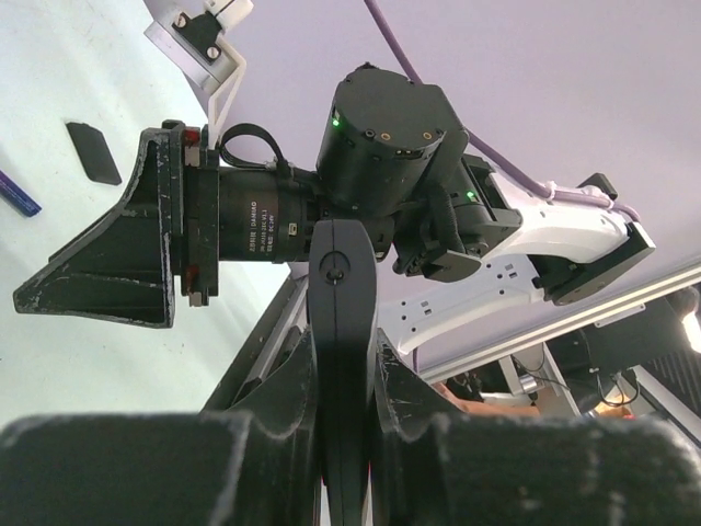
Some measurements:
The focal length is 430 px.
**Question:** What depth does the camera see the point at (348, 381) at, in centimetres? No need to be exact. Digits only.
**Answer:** 9

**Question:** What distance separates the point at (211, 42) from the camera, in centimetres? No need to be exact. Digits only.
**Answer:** 21

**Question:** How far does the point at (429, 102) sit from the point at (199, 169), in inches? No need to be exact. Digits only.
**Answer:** 5

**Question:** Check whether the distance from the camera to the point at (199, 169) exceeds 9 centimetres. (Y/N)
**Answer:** Y.

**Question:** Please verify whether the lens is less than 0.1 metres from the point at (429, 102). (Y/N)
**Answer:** N.

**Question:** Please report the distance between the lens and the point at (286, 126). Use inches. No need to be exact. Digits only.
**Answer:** 31

